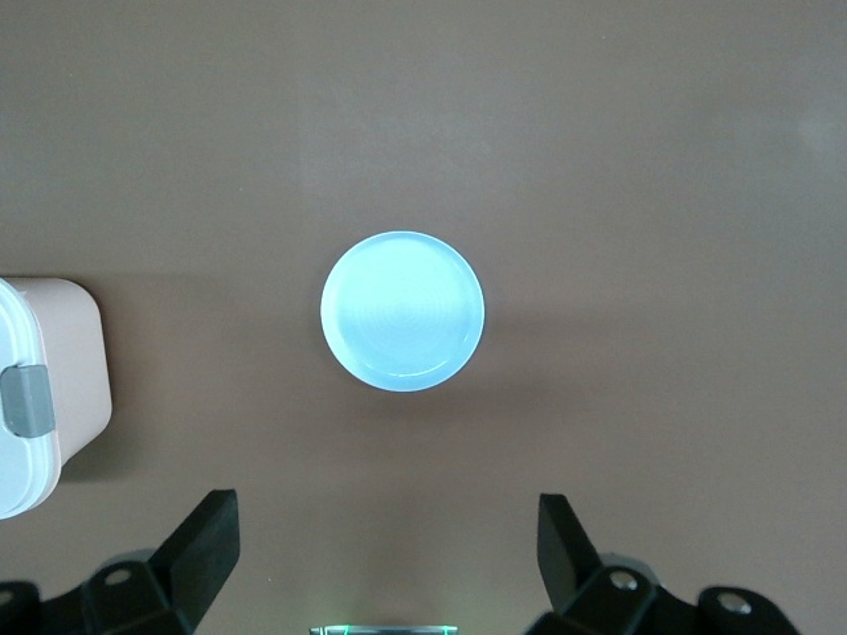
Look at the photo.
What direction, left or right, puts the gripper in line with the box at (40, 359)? left
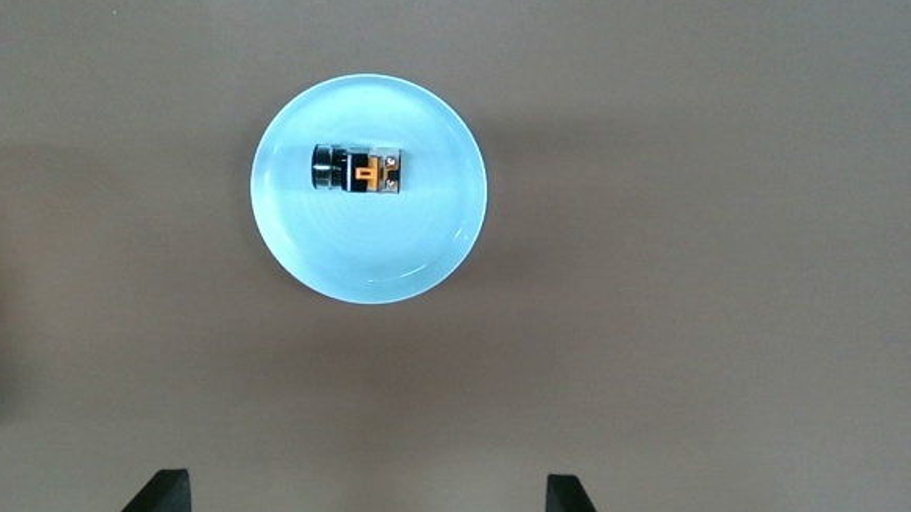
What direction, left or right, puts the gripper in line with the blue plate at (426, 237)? right
